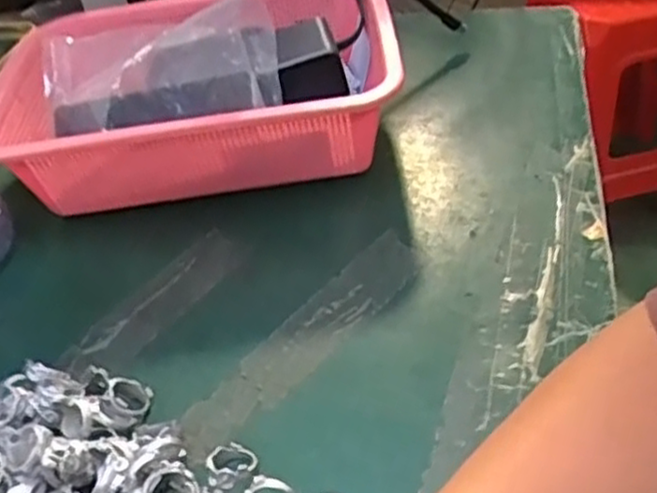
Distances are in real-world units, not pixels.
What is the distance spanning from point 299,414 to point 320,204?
0.615ft

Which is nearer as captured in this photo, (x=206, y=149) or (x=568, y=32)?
(x=206, y=149)

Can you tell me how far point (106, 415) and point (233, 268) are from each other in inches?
5.23

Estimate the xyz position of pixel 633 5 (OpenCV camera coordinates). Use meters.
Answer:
(0.522, -0.414, 1.239)

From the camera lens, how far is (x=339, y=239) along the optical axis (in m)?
0.506

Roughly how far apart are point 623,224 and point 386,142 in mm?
1030

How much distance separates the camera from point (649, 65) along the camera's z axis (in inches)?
53.04

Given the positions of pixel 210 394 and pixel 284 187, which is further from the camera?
pixel 284 187

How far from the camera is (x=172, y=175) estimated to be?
1.731ft

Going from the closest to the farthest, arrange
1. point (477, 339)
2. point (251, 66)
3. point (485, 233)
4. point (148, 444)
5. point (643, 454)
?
point (643, 454) → point (148, 444) → point (477, 339) → point (485, 233) → point (251, 66)

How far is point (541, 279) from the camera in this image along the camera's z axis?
0.445m

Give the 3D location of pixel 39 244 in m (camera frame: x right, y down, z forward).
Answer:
(-0.207, -0.001, 0.545)

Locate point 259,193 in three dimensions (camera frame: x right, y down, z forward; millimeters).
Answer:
(-50, -39, 549)

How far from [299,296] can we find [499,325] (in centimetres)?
12.7

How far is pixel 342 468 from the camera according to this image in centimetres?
36.5

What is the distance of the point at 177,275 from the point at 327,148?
134 millimetres

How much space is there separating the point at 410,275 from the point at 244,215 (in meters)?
0.137

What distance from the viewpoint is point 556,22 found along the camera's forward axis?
0.705m

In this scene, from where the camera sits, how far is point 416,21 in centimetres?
68.6

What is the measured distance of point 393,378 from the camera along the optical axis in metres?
0.406

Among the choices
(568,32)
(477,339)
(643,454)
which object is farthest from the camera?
(568,32)

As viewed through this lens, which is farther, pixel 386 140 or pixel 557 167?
pixel 386 140

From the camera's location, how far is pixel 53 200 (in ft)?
1.771
